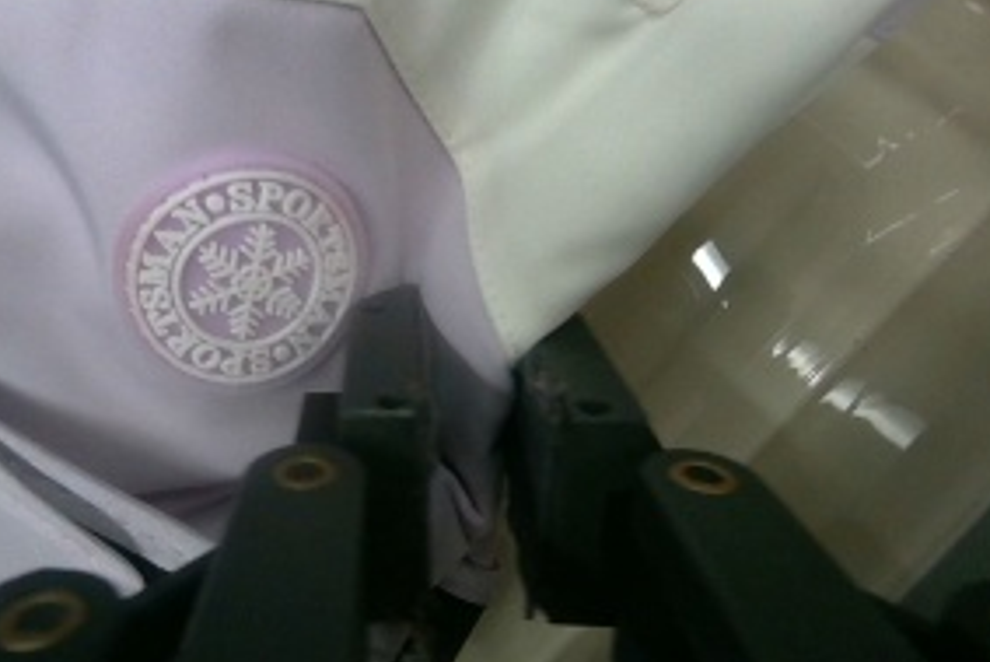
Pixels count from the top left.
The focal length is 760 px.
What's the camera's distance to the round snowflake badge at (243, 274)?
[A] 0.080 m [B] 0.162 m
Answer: A
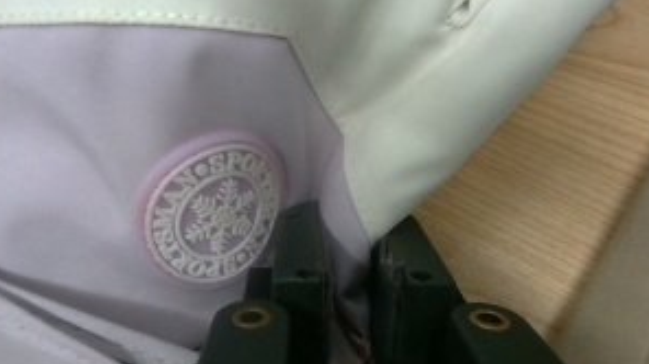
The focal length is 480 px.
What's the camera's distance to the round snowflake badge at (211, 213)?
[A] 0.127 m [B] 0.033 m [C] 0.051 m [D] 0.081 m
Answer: D
